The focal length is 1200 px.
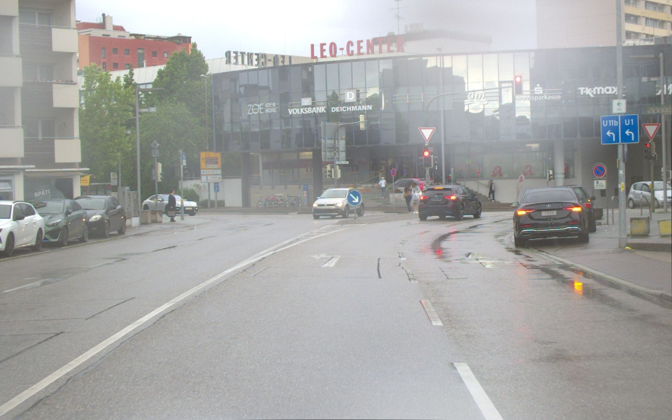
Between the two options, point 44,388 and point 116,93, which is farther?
point 116,93

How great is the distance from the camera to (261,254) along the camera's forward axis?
88.9 feet

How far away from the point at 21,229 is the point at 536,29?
557 inches

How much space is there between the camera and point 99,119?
7047 cm

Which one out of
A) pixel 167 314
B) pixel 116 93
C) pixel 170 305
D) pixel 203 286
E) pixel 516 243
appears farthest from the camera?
pixel 116 93

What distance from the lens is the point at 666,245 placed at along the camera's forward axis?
86.0ft

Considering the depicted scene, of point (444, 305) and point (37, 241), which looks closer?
point (444, 305)

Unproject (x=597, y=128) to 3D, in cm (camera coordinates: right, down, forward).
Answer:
(589, -170, 2678)

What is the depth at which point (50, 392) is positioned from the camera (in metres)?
8.92

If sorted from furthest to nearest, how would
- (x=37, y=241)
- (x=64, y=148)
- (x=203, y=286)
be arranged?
(x=64, y=148), (x=37, y=241), (x=203, y=286)

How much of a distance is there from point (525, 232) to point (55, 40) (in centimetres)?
3648

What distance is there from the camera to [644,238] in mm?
31418

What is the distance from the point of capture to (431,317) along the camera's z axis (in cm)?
1430

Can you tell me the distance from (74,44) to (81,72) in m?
1.61

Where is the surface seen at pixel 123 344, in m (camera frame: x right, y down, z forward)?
(-2.02, 1.33, 11.54)

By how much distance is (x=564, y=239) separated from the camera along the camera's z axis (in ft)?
88.0

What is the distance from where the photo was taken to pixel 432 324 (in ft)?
43.6

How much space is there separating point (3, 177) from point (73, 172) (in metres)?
12.5

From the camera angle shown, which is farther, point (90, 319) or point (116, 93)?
point (116, 93)

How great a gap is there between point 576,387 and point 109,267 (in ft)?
54.9

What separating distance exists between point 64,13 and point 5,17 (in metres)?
14.2

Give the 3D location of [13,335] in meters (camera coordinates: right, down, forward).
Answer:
(-3.36, 1.35, 12.57)

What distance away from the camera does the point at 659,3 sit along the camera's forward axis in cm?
2605
